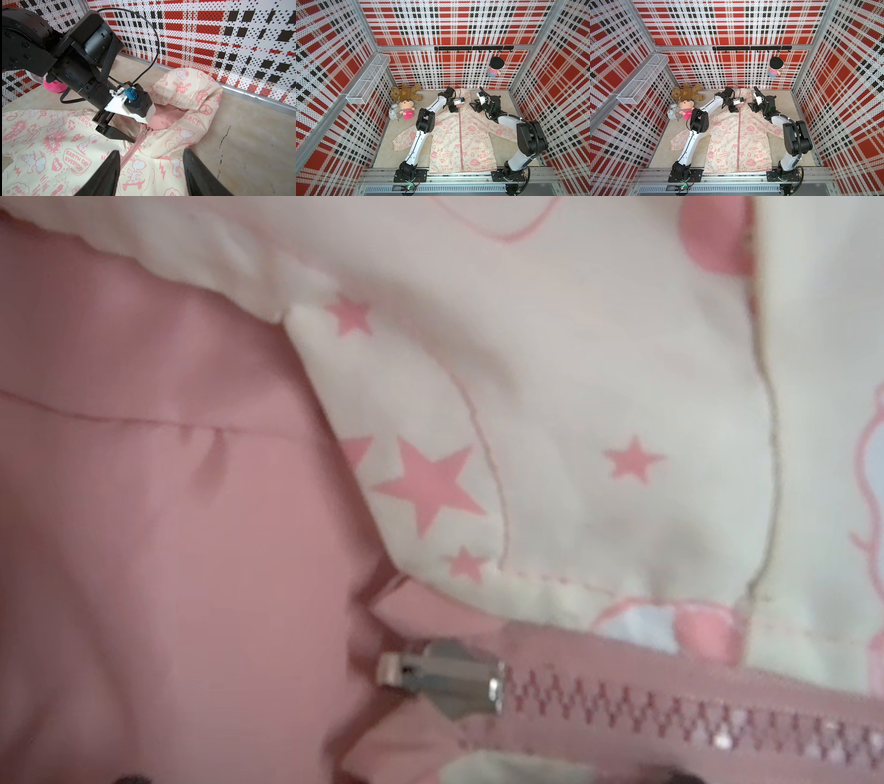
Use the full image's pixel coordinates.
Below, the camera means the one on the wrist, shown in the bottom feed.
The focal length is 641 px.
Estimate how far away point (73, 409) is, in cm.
11.2
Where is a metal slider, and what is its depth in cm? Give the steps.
Position in the image: (451, 681)
Edges: (391, 651), (501, 702)
Size in the image = √((501 - 391)² + (702 - 651)²) = 121 px
True size ≈ 1.8 cm
Distance from the camera = focal length · true size / size in the image = 641 · 1.8 / 121 = 9.5 cm
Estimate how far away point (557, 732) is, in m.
0.095
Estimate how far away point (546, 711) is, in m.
0.095
